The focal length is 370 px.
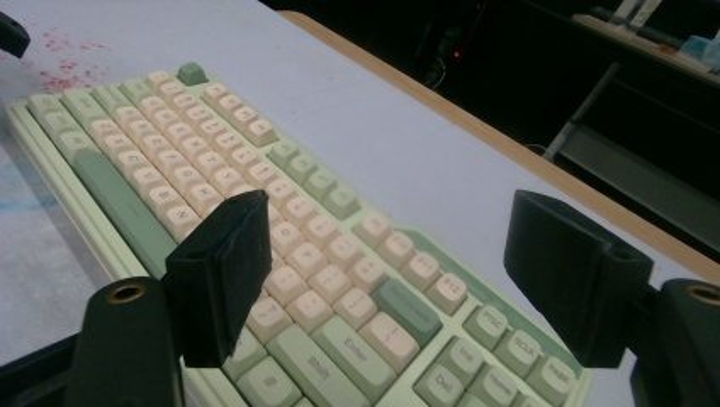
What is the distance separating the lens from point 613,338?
0.072 m

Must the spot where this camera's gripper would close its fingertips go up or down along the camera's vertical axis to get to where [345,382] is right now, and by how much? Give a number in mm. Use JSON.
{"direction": "down", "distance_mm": 70}

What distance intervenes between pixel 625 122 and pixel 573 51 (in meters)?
0.335

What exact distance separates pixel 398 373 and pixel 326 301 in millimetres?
49

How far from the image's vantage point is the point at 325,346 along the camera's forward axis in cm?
17.0

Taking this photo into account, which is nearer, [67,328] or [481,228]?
[67,328]

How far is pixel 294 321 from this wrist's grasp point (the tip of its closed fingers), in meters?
0.092

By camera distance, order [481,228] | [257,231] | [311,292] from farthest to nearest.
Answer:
[481,228] > [311,292] > [257,231]

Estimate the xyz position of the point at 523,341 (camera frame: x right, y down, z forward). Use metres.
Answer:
(0.083, 0.070, 0.186)

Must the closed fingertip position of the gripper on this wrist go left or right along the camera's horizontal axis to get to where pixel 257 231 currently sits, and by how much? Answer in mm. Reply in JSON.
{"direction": "left", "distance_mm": 34}

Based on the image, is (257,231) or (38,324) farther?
(38,324)

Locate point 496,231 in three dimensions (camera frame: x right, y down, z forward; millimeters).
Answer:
(117, 24, 315)

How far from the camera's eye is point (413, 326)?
0.184 m

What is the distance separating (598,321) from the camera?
71 mm

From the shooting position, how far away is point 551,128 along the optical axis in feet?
5.047

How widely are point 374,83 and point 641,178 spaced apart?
4.602ft

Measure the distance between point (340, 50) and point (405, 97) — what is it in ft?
0.546

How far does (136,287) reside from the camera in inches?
2.66

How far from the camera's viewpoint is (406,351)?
174 millimetres

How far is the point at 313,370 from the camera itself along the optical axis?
0.158 m

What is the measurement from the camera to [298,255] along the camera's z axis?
20.0 centimetres

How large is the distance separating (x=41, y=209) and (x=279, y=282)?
0.503 ft

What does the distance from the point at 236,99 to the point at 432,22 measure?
162.3 centimetres

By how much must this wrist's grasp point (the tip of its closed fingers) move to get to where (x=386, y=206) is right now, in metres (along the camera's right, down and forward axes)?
(0.013, -0.004, 0.188)

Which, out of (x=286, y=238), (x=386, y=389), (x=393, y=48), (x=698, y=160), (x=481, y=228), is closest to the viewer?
(x=386, y=389)

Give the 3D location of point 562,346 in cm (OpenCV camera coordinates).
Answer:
(11.2, 7.9, 20.1)
